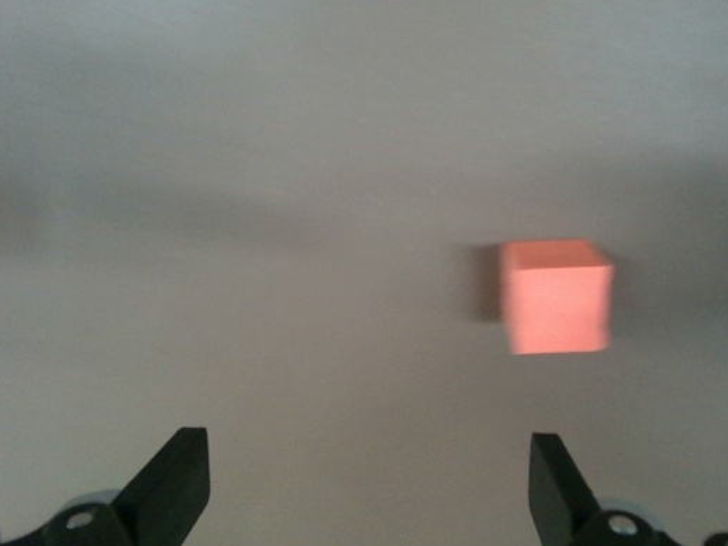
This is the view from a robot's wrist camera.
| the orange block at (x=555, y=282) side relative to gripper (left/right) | right |
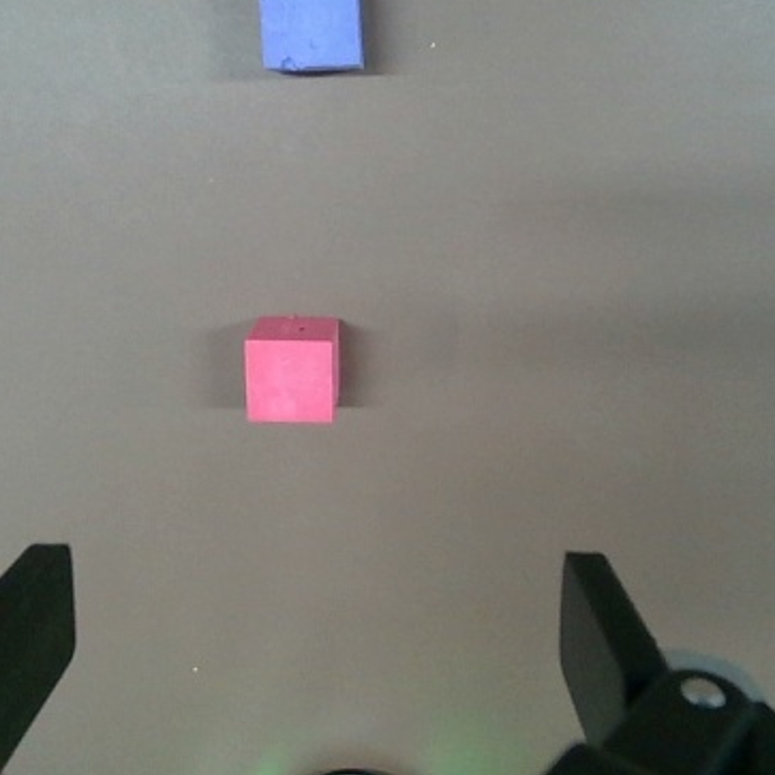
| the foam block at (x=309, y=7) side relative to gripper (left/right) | left |
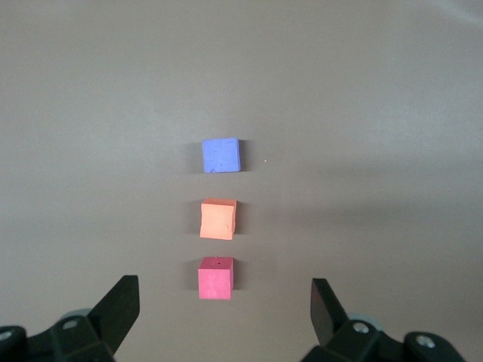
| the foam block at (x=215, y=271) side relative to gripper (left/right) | left |
